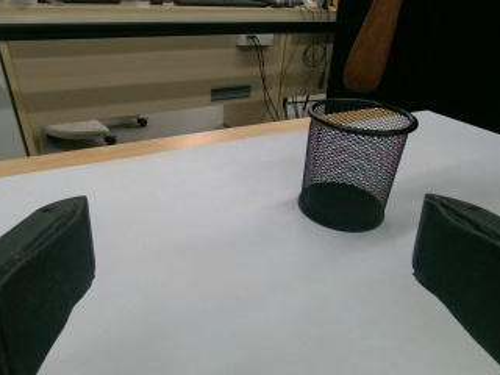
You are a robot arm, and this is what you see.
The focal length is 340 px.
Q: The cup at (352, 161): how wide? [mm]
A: roughly 74mm
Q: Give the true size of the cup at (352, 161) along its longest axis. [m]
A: Somewhere around 0.121m.
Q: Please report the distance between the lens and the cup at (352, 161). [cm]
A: It's 27.5cm away.
